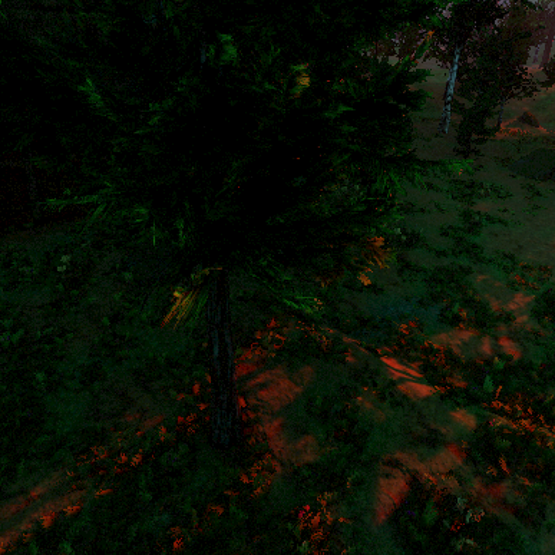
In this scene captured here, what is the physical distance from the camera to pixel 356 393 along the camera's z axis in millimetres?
8844

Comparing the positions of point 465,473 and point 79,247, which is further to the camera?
point 79,247

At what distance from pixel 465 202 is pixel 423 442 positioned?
15.1 metres

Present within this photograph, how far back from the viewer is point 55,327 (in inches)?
451

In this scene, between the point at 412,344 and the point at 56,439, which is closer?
the point at 56,439

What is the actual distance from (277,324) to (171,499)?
4091 millimetres

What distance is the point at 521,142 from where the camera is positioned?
28.7 m

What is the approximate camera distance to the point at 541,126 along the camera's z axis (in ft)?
119

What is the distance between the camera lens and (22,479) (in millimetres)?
8169

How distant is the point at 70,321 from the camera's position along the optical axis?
38.1 feet

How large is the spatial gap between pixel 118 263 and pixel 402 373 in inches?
332

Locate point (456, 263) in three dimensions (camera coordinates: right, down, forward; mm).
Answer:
(6090, -511, 14787)

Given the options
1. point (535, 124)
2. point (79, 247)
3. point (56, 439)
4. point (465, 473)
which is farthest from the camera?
point (535, 124)

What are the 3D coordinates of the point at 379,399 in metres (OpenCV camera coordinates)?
(1.96, 2.21, 8.69)

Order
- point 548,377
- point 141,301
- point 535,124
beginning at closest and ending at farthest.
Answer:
point 548,377 → point 141,301 → point 535,124

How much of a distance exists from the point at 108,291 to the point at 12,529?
19.4 ft

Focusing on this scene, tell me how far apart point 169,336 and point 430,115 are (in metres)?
34.4

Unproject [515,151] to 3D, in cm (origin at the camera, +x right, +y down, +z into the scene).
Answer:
(1610, -850, 2811)

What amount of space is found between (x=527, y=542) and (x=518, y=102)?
149ft

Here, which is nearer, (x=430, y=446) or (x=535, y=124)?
(x=430, y=446)

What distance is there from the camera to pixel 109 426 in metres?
8.87

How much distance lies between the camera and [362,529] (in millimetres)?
6758

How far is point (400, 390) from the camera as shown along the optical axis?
8938 mm
